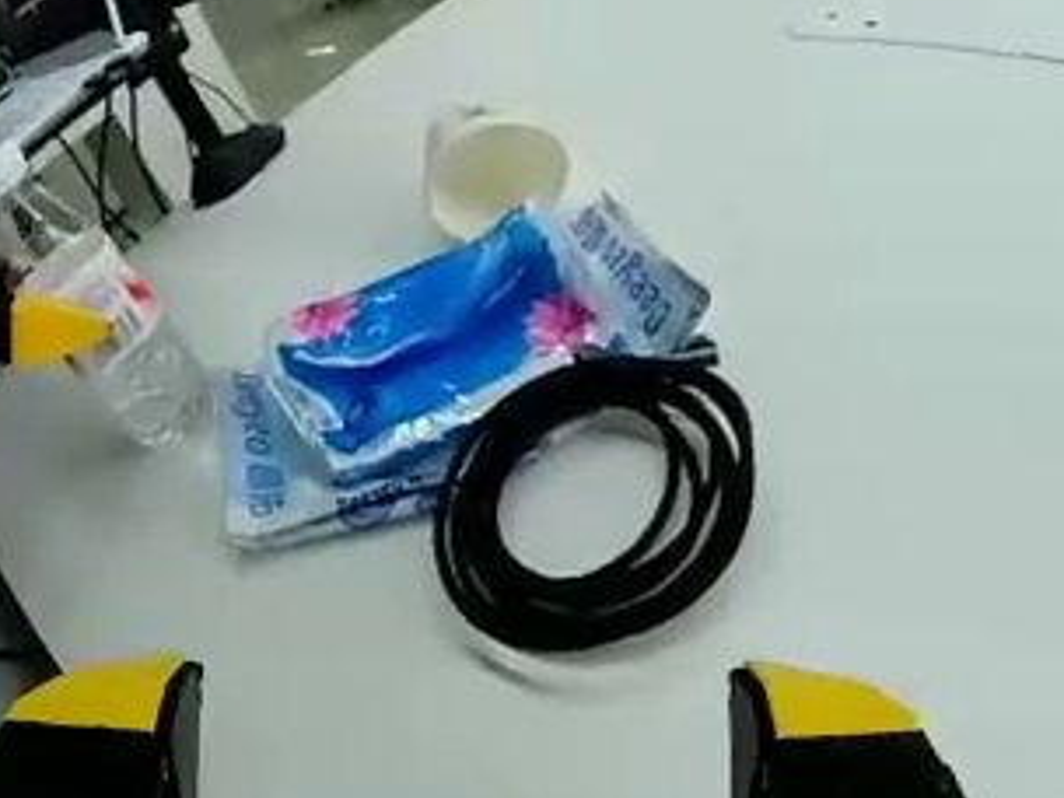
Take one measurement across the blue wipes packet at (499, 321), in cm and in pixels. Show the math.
Actual size ≈ 16.6 cm
Endpoints: (293, 422), (652, 248)
Apparent size = sqrt((652 - 293)^2 + (422 - 248)^2) = 399 px
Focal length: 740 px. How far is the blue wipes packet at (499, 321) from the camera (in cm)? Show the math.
Distance = focal length * actual size / apparent size = 740 * 16.6 / 399 = 30.8 cm
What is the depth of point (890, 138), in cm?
33.9
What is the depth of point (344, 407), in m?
0.300
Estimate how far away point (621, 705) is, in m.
0.192
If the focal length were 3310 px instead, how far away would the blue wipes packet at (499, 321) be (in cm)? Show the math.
Distance = focal length * actual size / apparent size = 3310 * 16.6 / 399 = 137.7 cm
